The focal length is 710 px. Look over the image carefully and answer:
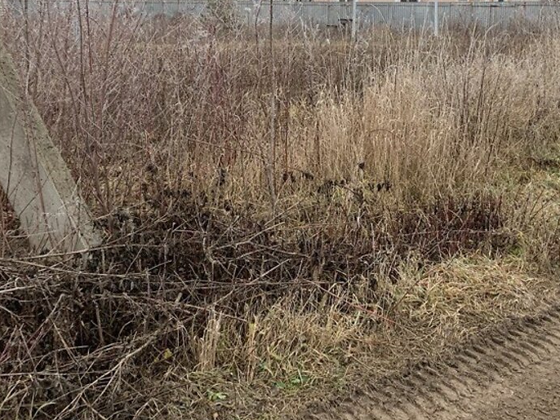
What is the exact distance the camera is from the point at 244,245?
3.91m

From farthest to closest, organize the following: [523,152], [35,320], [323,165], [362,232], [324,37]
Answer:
[324,37] → [523,152] → [323,165] → [362,232] → [35,320]

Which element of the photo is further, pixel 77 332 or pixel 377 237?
pixel 377 237

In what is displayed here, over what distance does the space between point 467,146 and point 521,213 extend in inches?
35.4

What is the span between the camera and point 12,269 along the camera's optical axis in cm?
319

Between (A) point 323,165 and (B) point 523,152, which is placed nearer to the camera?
(A) point 323,165

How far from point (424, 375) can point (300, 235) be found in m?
1.31

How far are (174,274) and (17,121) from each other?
102 centimetres

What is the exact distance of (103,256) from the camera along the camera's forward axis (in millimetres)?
3477

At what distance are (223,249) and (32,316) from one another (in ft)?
3.40

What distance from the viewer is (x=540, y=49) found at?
933cm

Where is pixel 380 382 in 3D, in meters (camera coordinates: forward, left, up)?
(3.22, -0.46, -0.78)

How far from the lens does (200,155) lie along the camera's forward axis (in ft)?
16.9

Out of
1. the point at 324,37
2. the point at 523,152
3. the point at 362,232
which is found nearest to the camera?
the point at 362,232

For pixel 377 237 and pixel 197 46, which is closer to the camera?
pixel 377 237

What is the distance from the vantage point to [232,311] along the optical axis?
3.55 meters

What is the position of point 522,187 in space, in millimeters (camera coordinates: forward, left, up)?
(5754, -2043, 193)

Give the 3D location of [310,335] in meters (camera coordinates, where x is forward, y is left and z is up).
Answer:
(3.47, -0.16, -0.60)

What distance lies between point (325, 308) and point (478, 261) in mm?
1249

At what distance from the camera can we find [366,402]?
308 centimetres

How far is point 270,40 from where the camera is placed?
4.96 m

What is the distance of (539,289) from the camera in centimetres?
415

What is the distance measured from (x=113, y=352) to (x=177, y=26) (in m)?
3.06
